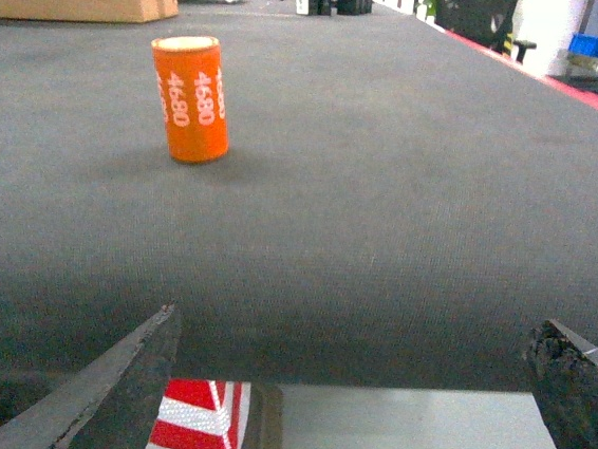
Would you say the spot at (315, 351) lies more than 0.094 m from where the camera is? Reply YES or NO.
YES

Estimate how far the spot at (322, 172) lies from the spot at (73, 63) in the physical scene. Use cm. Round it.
52

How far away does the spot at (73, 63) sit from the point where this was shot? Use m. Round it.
0.63

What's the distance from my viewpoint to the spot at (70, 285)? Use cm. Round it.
21

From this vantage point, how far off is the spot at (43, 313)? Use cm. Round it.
20

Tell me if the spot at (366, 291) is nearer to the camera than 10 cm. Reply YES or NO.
NO

